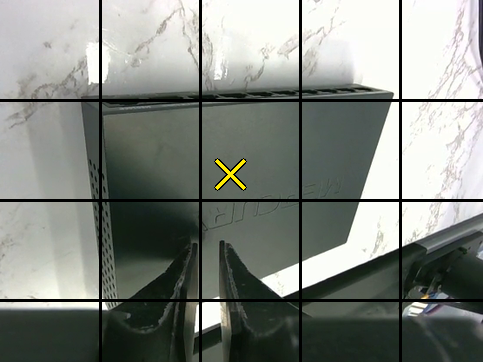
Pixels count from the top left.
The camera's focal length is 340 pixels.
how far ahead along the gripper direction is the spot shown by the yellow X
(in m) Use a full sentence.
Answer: The remaining forward travel before the fingers are even with the spot shown by the yellow X is 0.021 m.
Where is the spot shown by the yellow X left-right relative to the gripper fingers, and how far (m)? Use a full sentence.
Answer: Taken left-right from the claw, the spot shown by the yellow X is located 0.010 m right.
